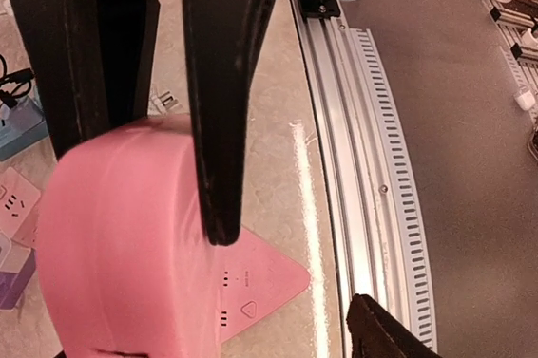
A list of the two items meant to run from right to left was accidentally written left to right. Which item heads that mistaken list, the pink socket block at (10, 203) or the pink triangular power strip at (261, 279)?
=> the pink socket block
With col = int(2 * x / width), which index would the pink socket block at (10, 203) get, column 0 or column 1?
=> column 0
